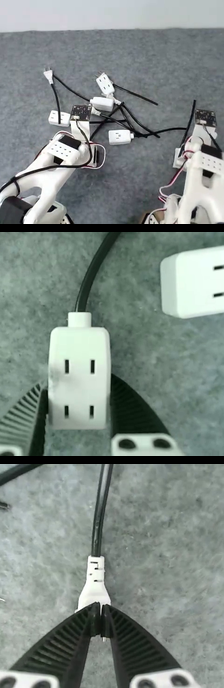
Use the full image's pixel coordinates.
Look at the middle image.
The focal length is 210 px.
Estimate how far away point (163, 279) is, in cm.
11.3
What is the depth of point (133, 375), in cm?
13.1
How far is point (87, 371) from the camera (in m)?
0.097
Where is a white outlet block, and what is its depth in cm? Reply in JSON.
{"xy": [79, 358], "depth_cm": 9.6}
